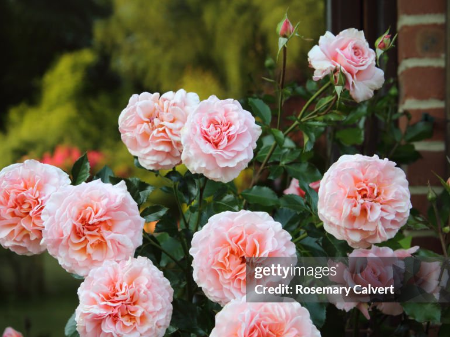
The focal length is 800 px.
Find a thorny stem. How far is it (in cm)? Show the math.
Pixel: (439, 229)
Edge pixels: (433, 201), (446, 256)
Size in the image = √((446 - 433)² + (256 - 201)²) = 57 px
Real size ≈ 5.3 cm
Depth = focal length · real size / size in the image = 800 · 5.3 / 57 = 74.4 cm
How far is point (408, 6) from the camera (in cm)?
103.8
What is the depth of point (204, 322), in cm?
72.1
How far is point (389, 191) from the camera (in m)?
0.672
